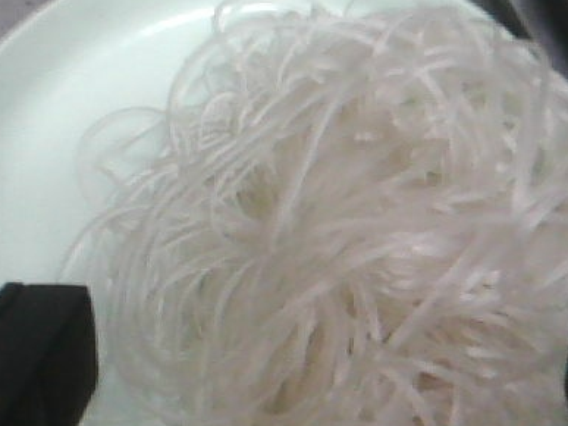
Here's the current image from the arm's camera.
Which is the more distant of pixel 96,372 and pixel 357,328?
Pixel 357,328
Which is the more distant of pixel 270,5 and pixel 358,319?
Pixel 270,5
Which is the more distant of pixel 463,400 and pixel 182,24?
Pixel 182,24
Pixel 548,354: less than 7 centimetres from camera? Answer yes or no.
No
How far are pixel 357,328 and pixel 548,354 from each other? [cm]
Approx. 4.2 centimetres
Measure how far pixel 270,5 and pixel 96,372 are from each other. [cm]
Approx. 14.5 centimetres
